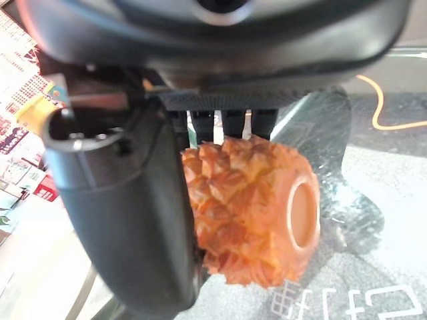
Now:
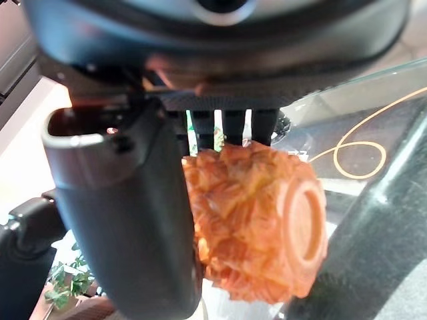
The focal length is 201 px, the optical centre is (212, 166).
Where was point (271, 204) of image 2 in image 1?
moved
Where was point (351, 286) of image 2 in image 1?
hidden
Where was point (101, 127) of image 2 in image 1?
on the gripper
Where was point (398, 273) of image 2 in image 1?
hidden
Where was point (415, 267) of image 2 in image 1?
hidden
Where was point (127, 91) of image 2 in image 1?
on the gripper
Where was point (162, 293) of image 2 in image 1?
on the gripper
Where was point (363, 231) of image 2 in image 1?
hidden
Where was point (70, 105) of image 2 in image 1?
on the gripper
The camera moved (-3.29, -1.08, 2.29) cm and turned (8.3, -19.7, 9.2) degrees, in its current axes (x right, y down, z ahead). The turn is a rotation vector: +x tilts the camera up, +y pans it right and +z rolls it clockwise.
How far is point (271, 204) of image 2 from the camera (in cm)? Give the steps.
In image 1: it moved, so can't triangulate
Depth by eye ~ 9.1 cm
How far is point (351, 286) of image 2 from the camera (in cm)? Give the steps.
In image 1: hidden, so can't triangulate
Depth by eye ~ 18.4 cm
